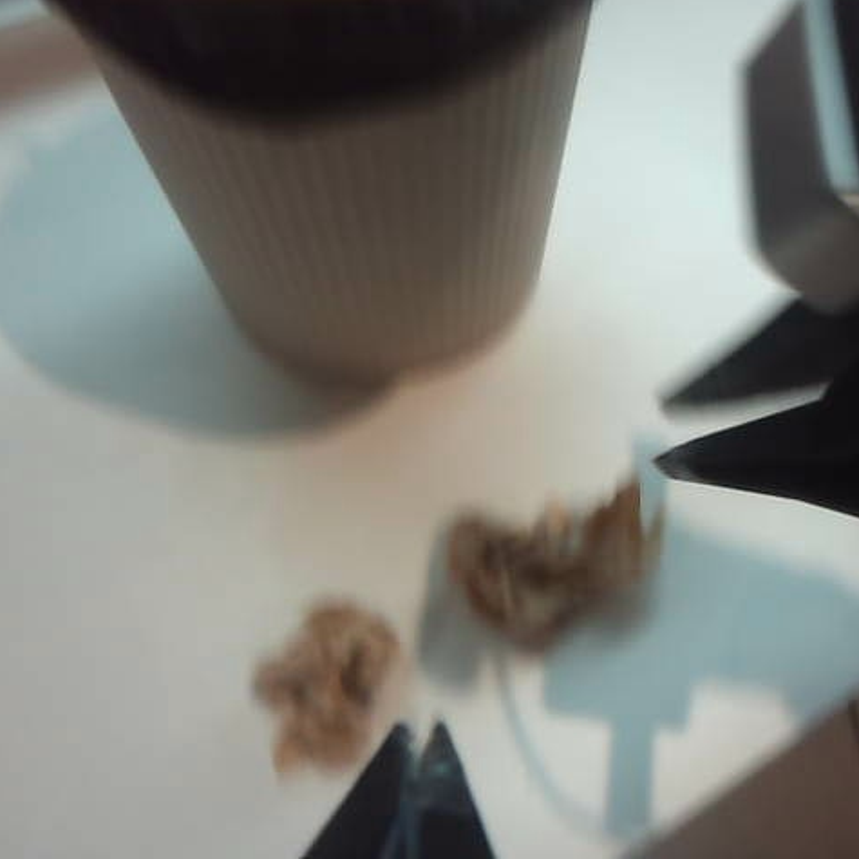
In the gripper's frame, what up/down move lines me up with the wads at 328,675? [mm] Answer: down: 172
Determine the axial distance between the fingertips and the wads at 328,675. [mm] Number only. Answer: 179
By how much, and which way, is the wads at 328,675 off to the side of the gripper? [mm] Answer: left: 63
